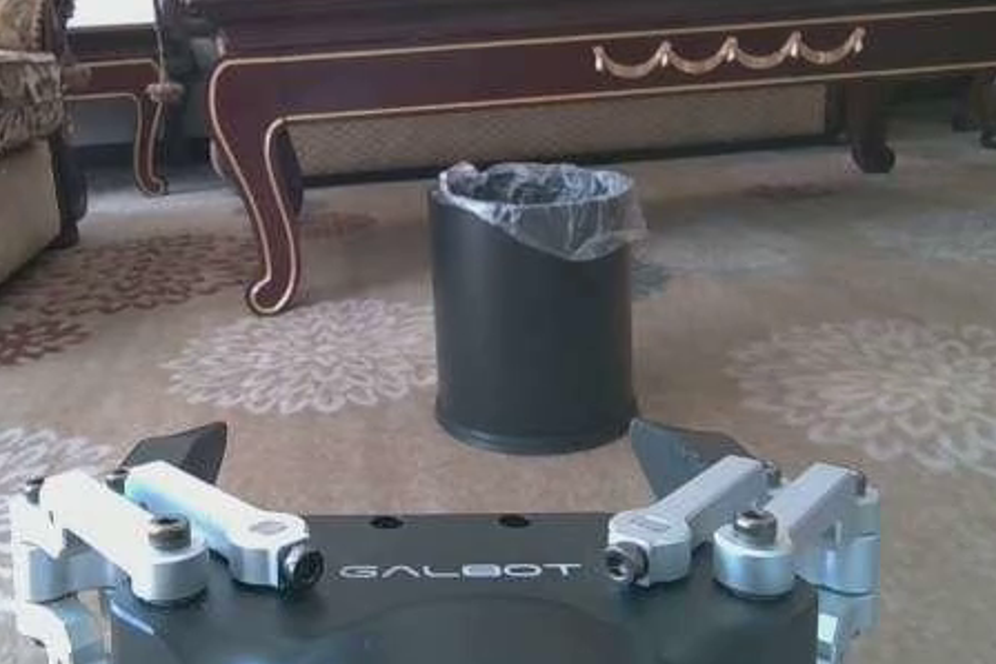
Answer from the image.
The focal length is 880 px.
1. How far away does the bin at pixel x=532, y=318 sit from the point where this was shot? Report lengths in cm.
86.7 cm
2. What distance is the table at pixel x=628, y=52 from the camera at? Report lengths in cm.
139.4 cm
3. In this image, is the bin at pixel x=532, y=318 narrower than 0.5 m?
yes
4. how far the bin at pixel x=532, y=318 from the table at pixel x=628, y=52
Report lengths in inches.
27.2 in
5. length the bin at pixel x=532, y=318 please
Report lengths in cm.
31.8 cm
